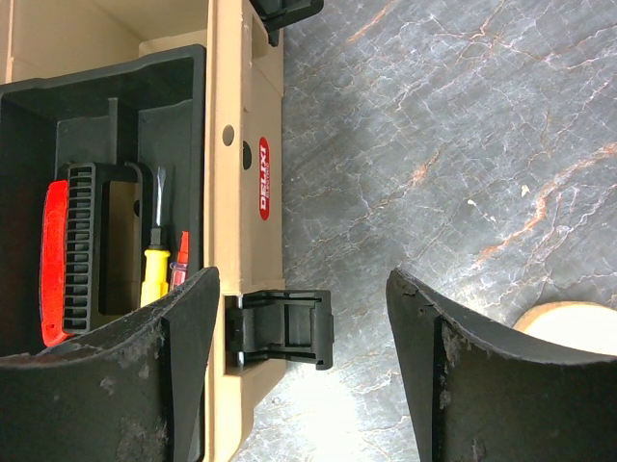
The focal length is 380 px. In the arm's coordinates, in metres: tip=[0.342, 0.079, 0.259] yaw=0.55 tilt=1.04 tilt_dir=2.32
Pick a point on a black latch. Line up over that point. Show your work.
Black latch: at (285, 324)
Where the gripper would land: (377, 278)
Offset right in the picture ≈ -0.051 m
Offset up in the picture ≈ -0.033 m
Picture right, in the arm's axes = (cos(yaw), sin(yaw)) = (cos(0.55), sin(0.55)) = (0.853, 0.523)
Picture up, in the arm's axes = (-sin(yaw), cos(yaw)) = (-0.523, 0.853)
Move = offset right × picture right + offset up × picture up = -0.051 × (0.853, 0.523) + (-0.033) × (-0.523, 0.853) = (-0.026, -0.055) m
Target = tip + move = (0.342, 0.079) + (-0.026, -0.055) = (0.316, 0.024) m
Length of the move = √((-0.026)² + (-0.055)²) = 0.061 m
Lined up before the move (within 0.02 m)? 0.061 ≥ 0.02, so no
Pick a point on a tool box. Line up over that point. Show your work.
Tool box: at (119, 90)
Where the gripper would land: (377, 278)
Offset right in the picture ≈ -0.179 m
Offset up in the picture ≈ 0.148 m
Picture right, in the arm's axes = (cos(yaw), sin(yaw)) = (cos(0.55), sin(0.55)) = (0.853, 0.523)
Picture up, in the arm's axes = (-sin(yaw), cos(yaw)) = (-0.523, 0.853)
Move = offset right × picture right + offset up × picture up = -0.179 × (0.853, 0.523) + 0.148 × (-0.523, 0.853) = (-0.230, 0.033) m
Target = tip + move = (0.342, 0.079) + (-0.230, 0.033) = (0.112, 0.112) m
Length of the move = √((-0.230)² + 0.033²) = 0.232 m
Lined up before the move (within 0.02 m)? 0.232 ≥ 0.02, so no
